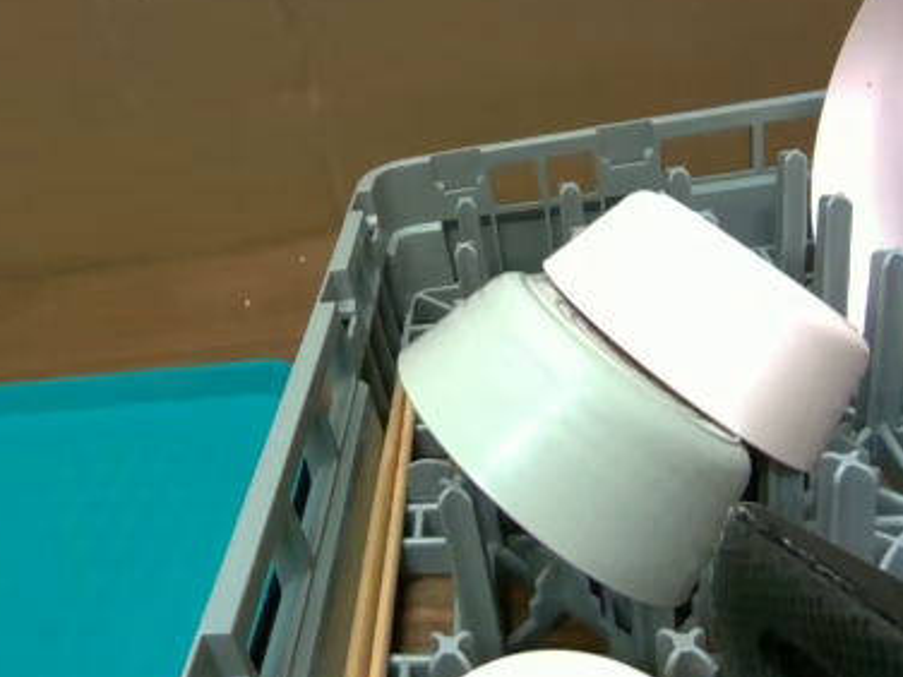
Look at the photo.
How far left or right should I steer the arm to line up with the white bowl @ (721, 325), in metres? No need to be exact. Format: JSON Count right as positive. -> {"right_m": 0.12}
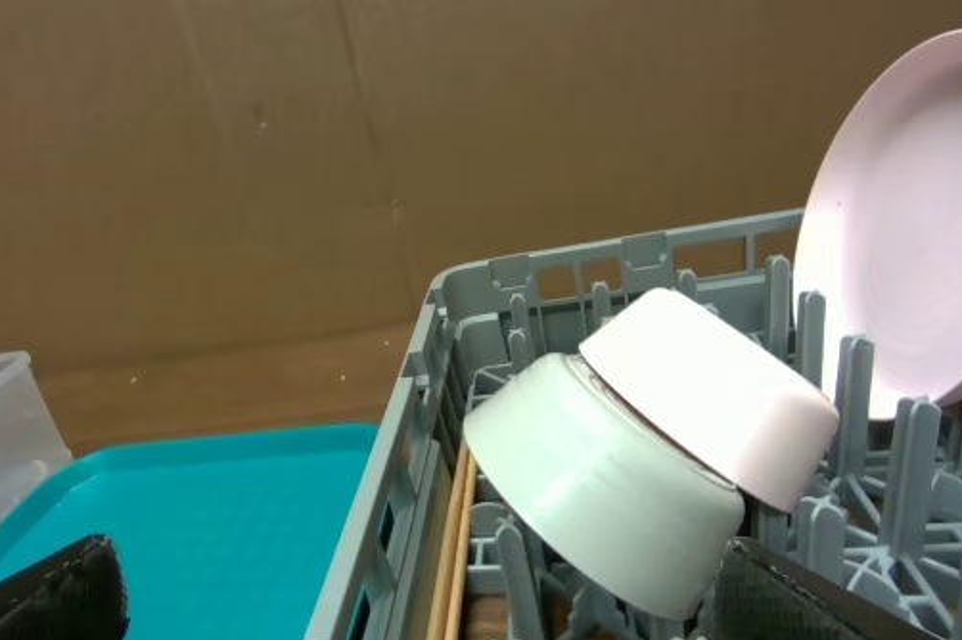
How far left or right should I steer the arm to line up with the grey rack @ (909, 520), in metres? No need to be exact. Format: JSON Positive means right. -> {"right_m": 0.20}
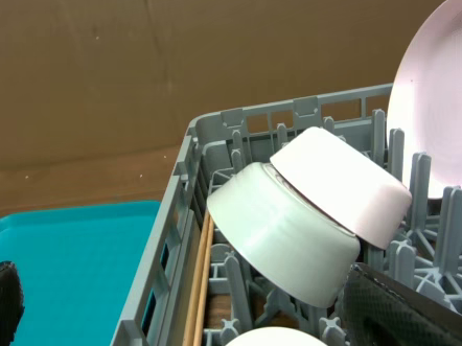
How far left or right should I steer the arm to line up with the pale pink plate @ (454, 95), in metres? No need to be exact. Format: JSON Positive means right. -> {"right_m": 0.25}
